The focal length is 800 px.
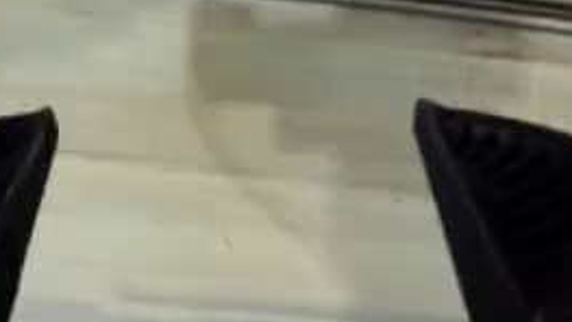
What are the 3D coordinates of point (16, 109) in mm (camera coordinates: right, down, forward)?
(-170, -32, 489)

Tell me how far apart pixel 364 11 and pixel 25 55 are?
21.3 centimetres

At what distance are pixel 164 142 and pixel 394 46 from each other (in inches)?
6.12

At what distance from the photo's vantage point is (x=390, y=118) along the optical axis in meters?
0.503

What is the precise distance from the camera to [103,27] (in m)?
0.481

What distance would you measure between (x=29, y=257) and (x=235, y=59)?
183 mm

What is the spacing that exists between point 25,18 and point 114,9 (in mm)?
56

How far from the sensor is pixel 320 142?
19.84 inches

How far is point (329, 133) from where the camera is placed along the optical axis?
19.81 inches

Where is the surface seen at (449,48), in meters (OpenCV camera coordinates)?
(0.100, -0.070, 0.496)

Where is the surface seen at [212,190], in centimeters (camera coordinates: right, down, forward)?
(-4.7, 1.8, 50.7)

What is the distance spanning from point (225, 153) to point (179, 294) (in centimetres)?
9.6

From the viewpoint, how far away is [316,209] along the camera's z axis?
0.513 metres

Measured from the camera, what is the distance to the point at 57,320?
1.701 ft

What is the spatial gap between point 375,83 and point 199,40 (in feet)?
0.370

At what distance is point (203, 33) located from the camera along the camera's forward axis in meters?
0.486

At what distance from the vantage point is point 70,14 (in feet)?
1.570

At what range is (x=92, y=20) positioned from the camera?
480 millimetres
